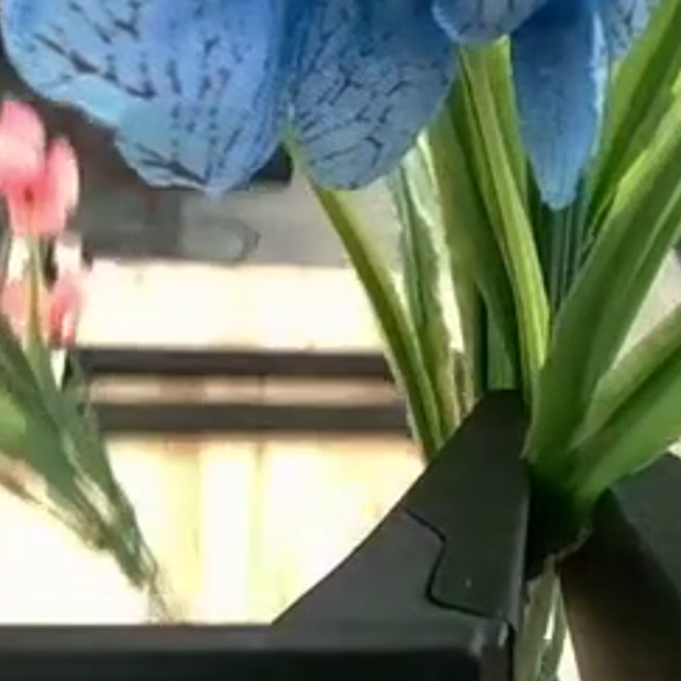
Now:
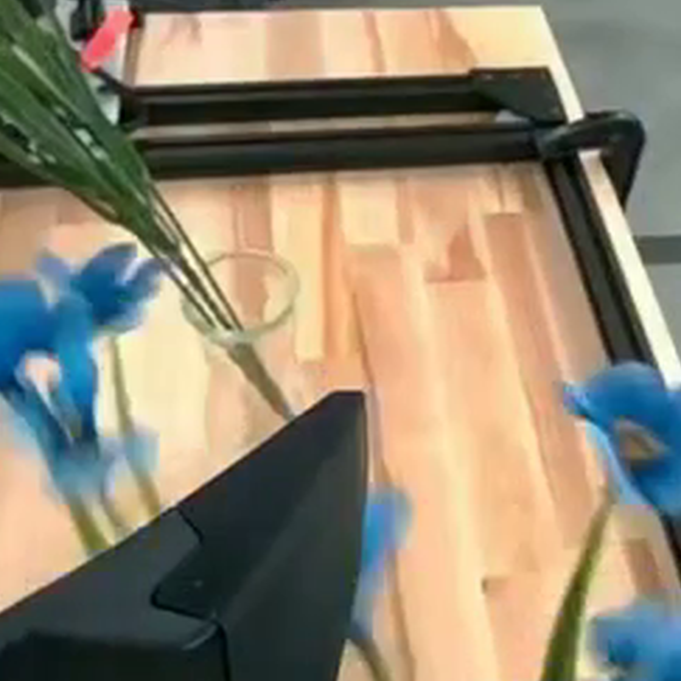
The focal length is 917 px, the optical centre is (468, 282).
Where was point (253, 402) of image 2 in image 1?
hidden
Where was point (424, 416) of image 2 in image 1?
out of view
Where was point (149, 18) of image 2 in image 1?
[97, 268]
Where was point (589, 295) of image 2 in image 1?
hidden
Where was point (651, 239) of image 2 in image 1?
hidden
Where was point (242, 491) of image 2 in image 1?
on the gripper
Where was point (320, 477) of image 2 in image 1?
on the gripper
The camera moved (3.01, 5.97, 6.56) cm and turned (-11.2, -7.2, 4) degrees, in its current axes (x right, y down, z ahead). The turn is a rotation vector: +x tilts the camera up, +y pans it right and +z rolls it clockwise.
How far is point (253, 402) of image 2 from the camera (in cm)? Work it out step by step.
Same point in image 1: hidden, so can't triangulate
Depth by eye ≈ 48.5 cm
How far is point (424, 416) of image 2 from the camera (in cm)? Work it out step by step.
Same point in image 1: out of view, so can't triangulate
Depth by eye ≈ 48.7 cm
